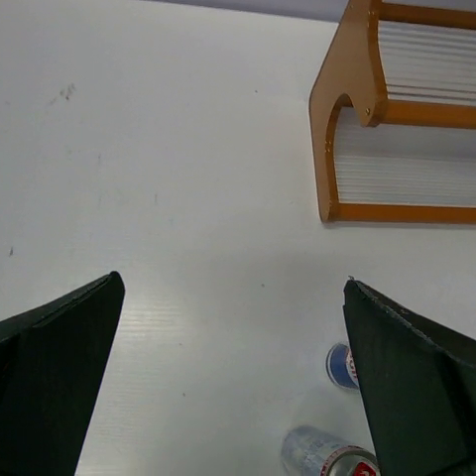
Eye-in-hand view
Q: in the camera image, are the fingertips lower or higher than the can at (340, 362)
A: higher
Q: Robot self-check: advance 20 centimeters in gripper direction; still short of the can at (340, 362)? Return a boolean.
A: false
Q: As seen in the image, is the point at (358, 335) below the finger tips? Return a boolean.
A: true
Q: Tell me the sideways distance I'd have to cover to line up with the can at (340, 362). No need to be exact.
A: right by 4 inches
